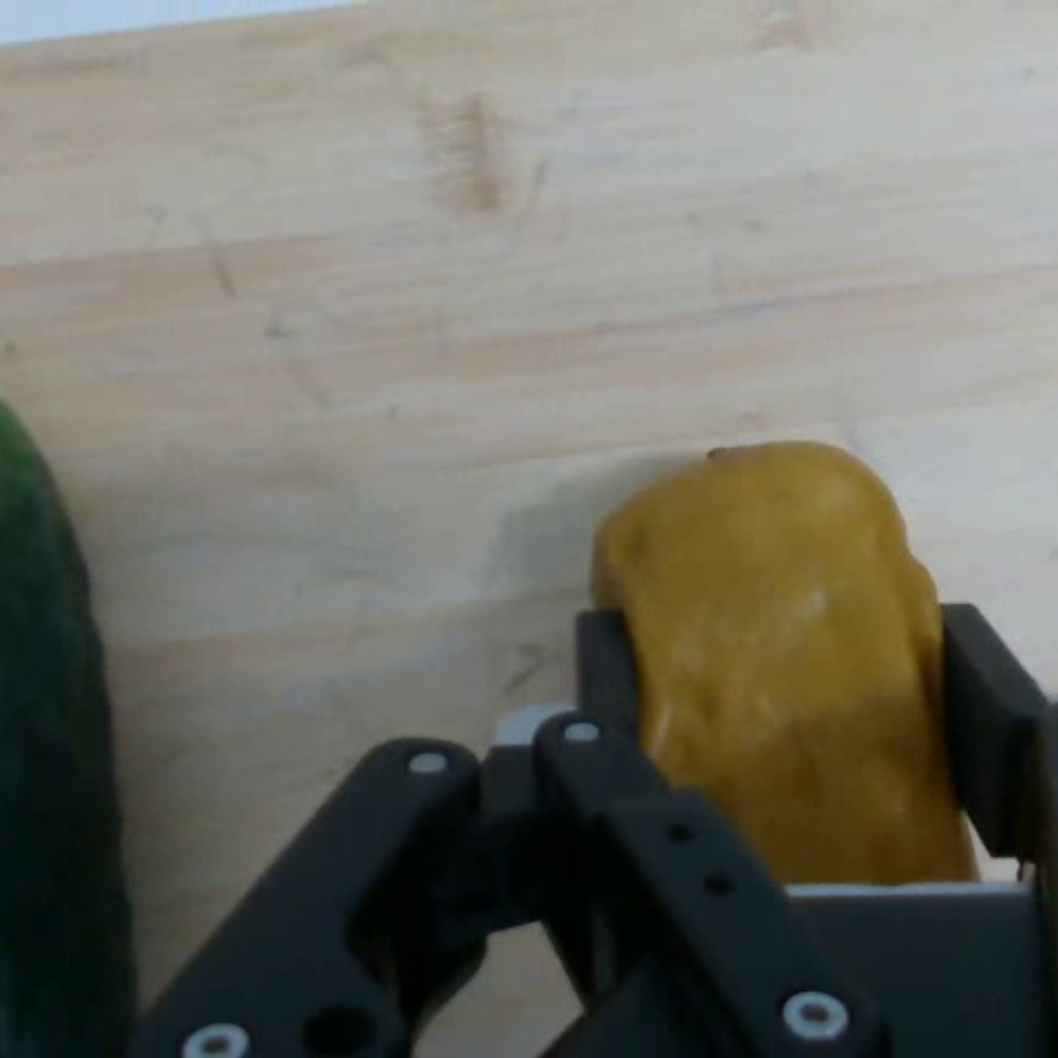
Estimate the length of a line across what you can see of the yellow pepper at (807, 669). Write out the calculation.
True size: about 4.1 cm
Edge pixels: (639, 693), (943, 651)
Size in the image = sqrt((943 - 639)^2 + (693 - 651)^2) = 307 px
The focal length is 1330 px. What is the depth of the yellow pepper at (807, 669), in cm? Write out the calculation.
Distance = focal length * true size / size in the image = 1330 * 4.1 / 307 = 17.8 cm
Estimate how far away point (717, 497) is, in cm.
18.5
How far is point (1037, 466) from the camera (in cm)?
21.0
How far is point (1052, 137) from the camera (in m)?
0.221
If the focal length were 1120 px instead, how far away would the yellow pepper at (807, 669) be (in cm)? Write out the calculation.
Distance = focal length * true size / size in the image = 1120 * 4.1 / 307 = 15.0 cm
